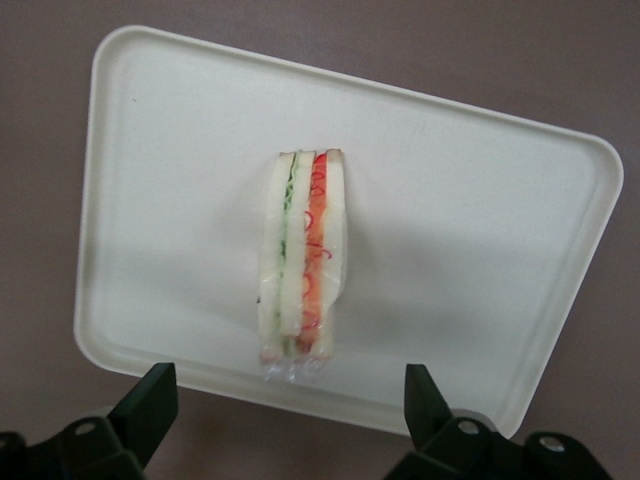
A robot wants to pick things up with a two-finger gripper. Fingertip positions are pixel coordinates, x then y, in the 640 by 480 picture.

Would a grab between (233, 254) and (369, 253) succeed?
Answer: Yes

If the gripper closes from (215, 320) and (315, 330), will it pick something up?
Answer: No

